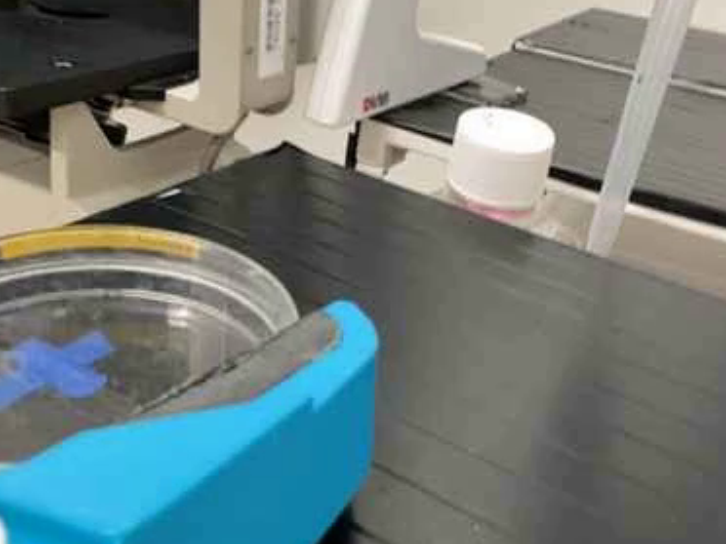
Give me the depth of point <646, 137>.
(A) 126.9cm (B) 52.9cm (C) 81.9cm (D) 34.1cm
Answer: (D)
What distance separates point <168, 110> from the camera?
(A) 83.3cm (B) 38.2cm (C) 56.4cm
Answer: (B)
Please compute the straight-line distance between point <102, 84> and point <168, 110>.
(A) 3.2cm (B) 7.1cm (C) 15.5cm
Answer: (A)
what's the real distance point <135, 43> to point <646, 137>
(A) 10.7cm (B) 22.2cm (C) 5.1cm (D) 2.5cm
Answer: (B)
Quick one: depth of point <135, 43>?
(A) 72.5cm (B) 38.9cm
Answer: (B)
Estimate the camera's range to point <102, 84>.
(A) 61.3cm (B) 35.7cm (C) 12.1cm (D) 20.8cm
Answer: (B)
